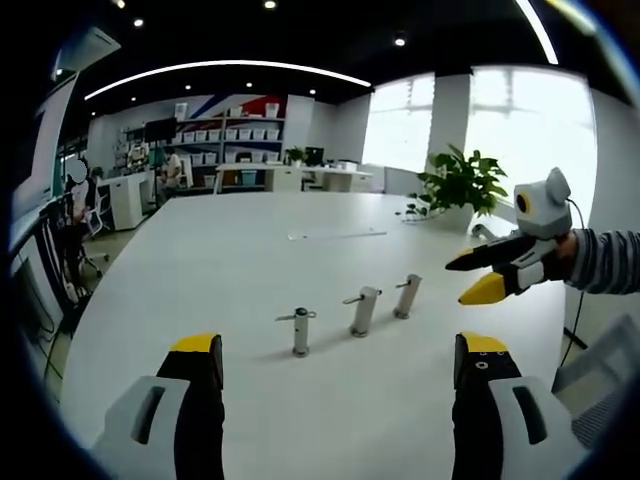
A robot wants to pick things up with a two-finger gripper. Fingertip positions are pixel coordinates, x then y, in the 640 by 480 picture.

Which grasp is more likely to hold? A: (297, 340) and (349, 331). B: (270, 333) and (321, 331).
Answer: B

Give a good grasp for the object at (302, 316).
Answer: [[269, 341], [320, 325]]

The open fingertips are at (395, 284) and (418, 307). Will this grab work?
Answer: Yes

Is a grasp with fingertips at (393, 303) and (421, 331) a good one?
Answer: No

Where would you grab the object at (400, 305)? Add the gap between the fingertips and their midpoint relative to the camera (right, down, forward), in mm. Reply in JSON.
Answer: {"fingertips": [[394, 288], [419, 301]], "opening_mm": 43, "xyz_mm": [104, 70, 281]}

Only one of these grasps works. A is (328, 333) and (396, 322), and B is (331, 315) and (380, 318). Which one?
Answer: B

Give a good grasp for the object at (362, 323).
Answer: [[334, 323], [383, 305]]

